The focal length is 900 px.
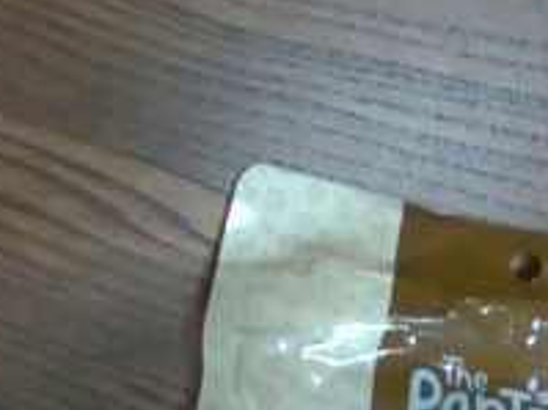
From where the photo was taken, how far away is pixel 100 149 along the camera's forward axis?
0.230 m

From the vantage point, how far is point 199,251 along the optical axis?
9.20 inches

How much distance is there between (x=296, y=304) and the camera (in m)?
0.224

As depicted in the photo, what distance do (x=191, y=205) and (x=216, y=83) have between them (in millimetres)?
32

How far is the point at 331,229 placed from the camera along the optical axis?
23.4cm

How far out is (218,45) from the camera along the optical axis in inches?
9.17

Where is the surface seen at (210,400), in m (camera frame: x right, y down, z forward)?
(-0.016, 0.050, 0.226)

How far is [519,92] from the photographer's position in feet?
0.798

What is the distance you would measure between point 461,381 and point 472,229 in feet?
0.135

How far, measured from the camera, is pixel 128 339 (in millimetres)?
232

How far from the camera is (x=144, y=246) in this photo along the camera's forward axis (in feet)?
0.761

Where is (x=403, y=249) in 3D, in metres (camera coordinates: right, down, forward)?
(0.033, 0.012, 0.235)

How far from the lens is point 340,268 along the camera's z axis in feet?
0.754

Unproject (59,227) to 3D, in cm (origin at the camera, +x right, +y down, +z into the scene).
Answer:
(-5.6, 0.6, 22.9)

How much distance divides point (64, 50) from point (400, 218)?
3.79 inches

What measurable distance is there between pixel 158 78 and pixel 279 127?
3.4 cm

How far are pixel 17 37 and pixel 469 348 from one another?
138 mm
